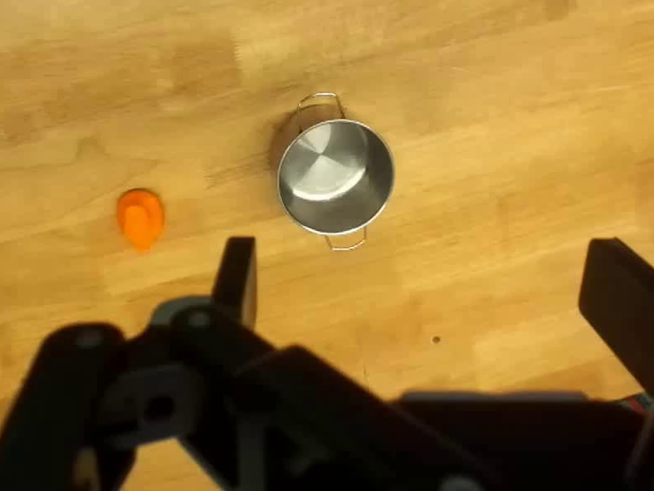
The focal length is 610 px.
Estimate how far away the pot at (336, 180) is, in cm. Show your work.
True span: about 10.8 cm
Edge pixels: (279, 130), (383, 209)
Span in the image = sqrt((383 - 279)^2 + (209 - 130)^2) = 131 px
Distance = focal length * true span / span in the image = 610 * 10.8 / 131 = 50.3 cm
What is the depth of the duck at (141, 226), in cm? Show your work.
True span: about 5.3 cm
Edge pixels: (141, 188), (141, 252)
Span in the image = 252 - 188 = 64 px
Distance = focal length * true span / span in the image = 610 * 5.3 / 64 = 50.5 cm
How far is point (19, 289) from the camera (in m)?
0.538
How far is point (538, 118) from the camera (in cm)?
55.6
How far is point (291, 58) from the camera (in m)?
0.501
